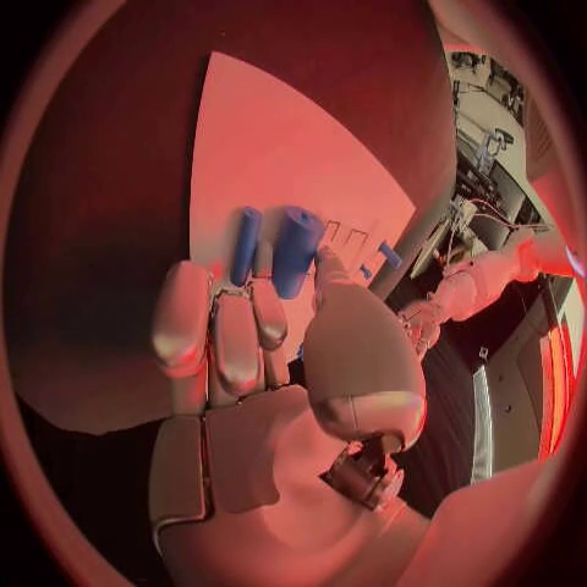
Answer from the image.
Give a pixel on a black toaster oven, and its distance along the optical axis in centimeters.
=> I can't find the black toaster oven in this picture.
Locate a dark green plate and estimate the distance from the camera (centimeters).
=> I can't see the dark green plate here.
